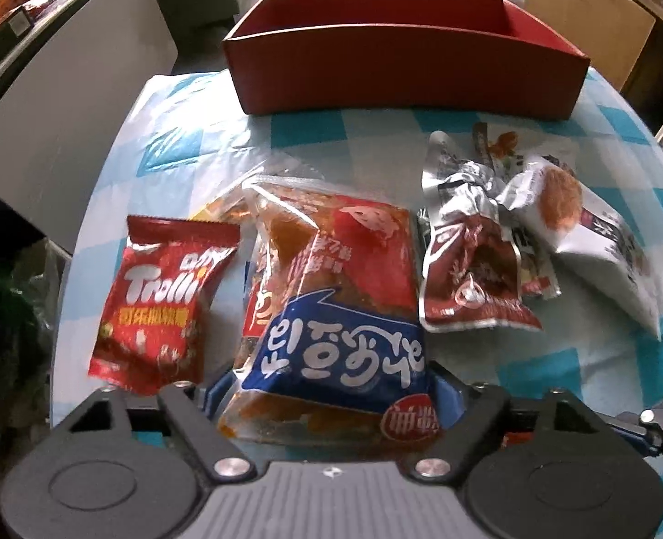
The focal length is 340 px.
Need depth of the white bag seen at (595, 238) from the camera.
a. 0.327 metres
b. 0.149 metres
b
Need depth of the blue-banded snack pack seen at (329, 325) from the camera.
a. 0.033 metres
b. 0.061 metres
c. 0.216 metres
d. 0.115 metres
d
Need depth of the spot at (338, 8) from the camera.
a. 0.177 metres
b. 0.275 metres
b
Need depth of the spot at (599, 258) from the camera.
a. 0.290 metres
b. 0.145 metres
b
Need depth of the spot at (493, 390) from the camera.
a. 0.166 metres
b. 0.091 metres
b
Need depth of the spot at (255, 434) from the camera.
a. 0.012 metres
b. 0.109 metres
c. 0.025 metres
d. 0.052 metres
b
